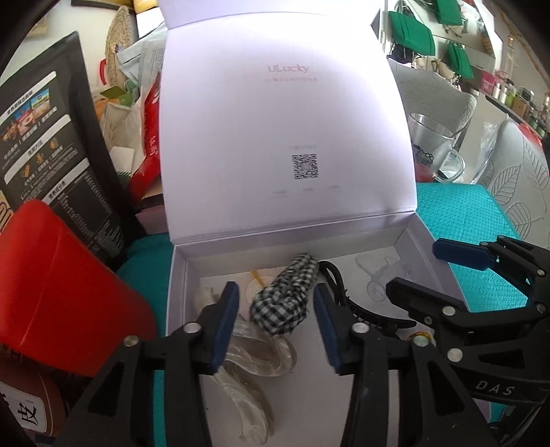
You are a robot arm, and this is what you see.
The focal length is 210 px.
### In this photo, does the point at (x=252, y=306) lie less than 0.053 m from the point the shot was taken from? Return a boolean.
false

### Depth reading at the point at (x=128, y=100), in m?
approx. 0.274 m

### Depth estimate for the point at (x=351, y=380), please. (in m)
approx. 0.130 m

### If I'm looking through this camera, how far away is the point at (x=405, y=303), in m?
approx. 0.103 m

### Range to the point at (x=439, y=197), in m?
approx. 0.247 m

### how far apart the point at (x=439, y=197) and the point at (x=252, y=306)
(in m)
approx. 0.311 m

